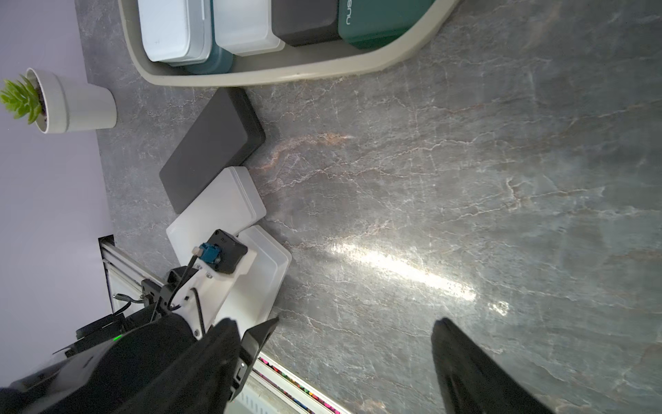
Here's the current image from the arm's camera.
the spot at x=599, y=174 z-depth (mm)	146
shallower of the spot at x=60, y=66 and the spot at x=391, y=50	spot at x=391, y=50
estimated 3D distance, the spot at x=60, y=66 to the spot at x=599, y=174 (mm)	808
sensor-to-spot at x=137, y=195 distance (mm)	439
